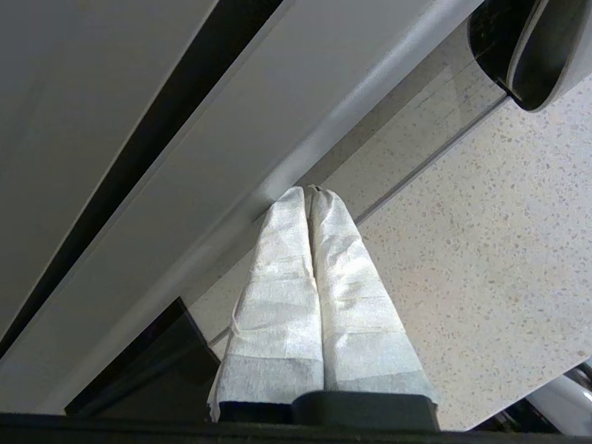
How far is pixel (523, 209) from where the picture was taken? around 33.6 centimeters
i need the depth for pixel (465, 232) around 35.5 centimeters
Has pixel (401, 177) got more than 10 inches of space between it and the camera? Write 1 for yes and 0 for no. 1
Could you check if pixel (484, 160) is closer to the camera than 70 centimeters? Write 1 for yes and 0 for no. 1
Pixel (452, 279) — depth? around 36.3 centimeters
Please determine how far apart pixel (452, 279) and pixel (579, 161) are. around 13.3 centimeters
